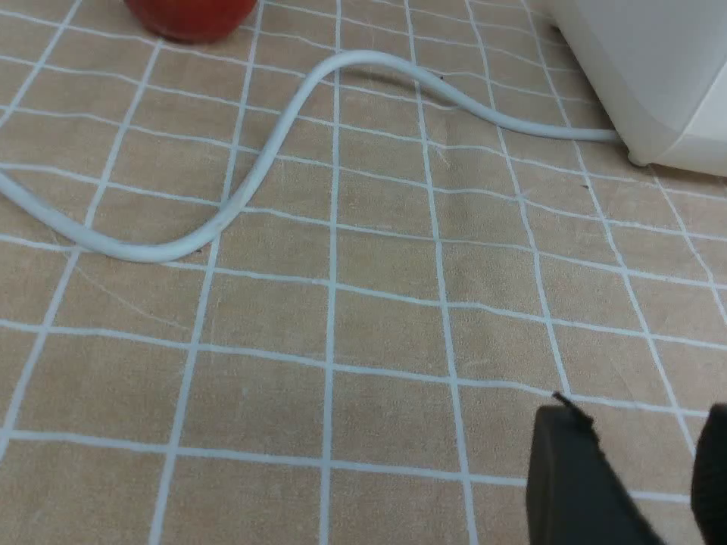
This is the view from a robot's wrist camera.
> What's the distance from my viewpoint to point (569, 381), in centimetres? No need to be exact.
Approximately 28 centimeters
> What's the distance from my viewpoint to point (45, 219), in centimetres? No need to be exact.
Approximately 26 centimeters
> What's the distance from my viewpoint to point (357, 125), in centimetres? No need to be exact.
Approximately 36 centimeters
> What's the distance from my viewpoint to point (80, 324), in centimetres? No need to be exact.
Approximately 24 centimeters
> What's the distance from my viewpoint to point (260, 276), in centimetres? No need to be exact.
Approximately 27 centimeters
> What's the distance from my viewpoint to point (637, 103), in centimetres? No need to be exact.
Approximately 38 centimeters
